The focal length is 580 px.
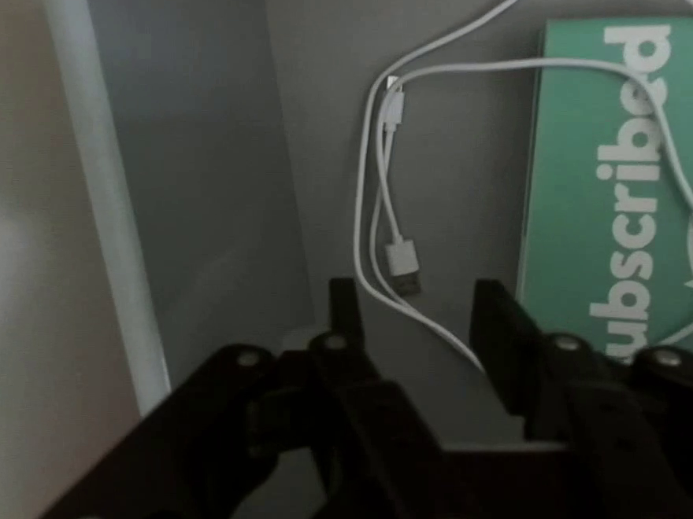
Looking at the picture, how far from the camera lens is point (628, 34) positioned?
23.4 cm

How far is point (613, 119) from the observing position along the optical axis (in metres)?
0.241

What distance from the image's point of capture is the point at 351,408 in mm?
96

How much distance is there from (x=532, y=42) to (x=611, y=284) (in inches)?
4.30

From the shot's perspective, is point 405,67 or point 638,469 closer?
point 638,469

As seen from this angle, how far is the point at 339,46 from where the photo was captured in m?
0.272

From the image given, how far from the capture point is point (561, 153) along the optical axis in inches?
9.77

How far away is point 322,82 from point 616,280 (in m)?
0.159

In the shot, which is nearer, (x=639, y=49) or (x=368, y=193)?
(x=639, y=49)

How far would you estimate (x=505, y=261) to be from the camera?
27.8cm

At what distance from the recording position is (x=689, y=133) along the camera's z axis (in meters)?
0.238

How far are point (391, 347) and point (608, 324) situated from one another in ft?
0.326

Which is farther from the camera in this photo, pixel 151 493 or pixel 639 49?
pixel 639 49

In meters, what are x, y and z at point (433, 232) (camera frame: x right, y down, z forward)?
(0.041, -0.013, 0.282)

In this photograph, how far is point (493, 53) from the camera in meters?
0.261

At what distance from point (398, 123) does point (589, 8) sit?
0.090 meters

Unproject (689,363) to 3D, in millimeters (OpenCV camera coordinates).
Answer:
(69, 21, 122)

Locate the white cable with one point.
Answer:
(538,64)
